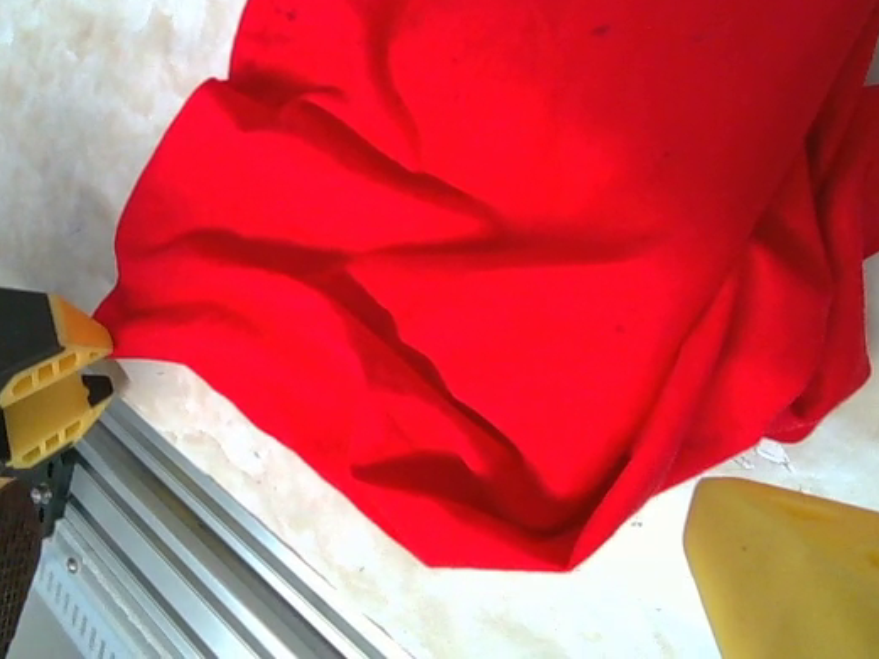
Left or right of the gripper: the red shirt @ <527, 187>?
right

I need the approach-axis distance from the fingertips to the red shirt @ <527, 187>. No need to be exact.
12 cm

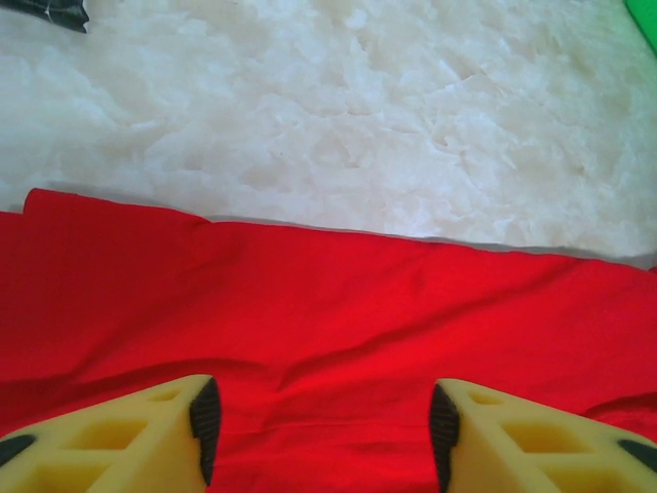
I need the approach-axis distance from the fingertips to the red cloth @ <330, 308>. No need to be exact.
14 cm

